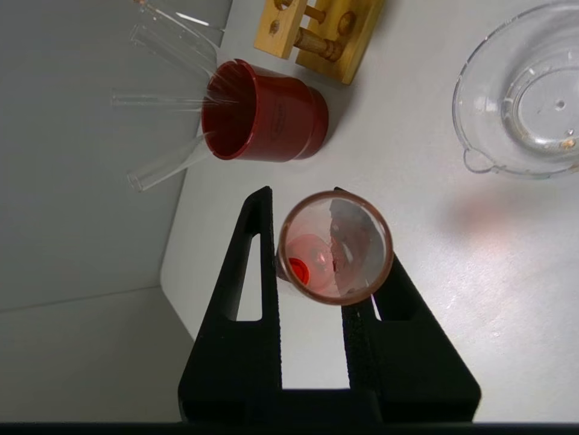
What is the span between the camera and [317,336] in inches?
15.06

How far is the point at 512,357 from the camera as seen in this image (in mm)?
260

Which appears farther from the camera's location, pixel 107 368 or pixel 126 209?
pixel 107 368

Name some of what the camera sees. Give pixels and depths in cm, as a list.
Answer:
- container (490, 79): 26.3 cm
- red cup (261, 111): 29.5 cm

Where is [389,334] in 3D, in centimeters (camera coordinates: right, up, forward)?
(2.0, -2.4, 8.0)

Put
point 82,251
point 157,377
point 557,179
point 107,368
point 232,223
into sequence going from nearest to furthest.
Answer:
point 557,179, point 232,223, point 82,251, point 107,368, point 157,377

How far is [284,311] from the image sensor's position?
1.362 ft

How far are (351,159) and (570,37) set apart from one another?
167 millimetres

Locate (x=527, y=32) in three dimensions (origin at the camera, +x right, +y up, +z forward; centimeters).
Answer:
(14.7, 11.5, 24.7)

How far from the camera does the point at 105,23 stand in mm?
392

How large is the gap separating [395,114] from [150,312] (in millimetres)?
541

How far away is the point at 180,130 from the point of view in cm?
51.2

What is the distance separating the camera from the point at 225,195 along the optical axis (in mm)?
486

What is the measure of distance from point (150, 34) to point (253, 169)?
189 millimetres

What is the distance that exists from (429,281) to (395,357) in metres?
0.240

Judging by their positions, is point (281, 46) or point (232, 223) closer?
point (281, 46)

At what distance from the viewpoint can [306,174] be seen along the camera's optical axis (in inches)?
15.17

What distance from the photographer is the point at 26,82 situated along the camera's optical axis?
0.379 meters
